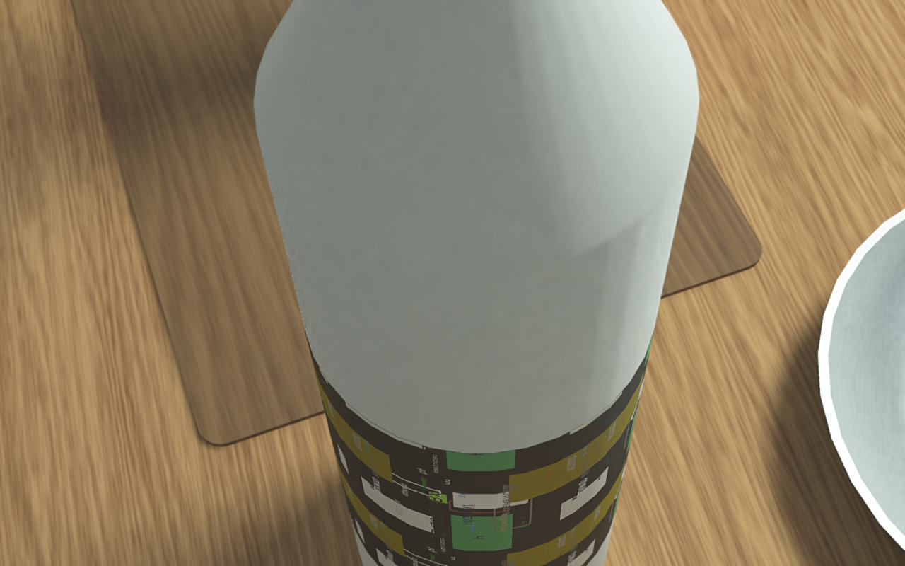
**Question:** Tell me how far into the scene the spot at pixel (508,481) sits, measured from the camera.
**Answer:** 31.7 centimetres

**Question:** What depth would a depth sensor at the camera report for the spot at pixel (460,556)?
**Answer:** 36.1 centimetres

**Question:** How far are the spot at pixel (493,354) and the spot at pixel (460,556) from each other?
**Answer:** 11.6 centimetres

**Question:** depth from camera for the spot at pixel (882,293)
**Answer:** 47.7 centimetres

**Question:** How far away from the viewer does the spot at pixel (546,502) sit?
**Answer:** 33.5 centimetres

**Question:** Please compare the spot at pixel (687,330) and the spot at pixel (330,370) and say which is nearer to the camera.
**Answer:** The spot at pixel (330,370)

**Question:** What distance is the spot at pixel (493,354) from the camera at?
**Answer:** 26.2 centimetres

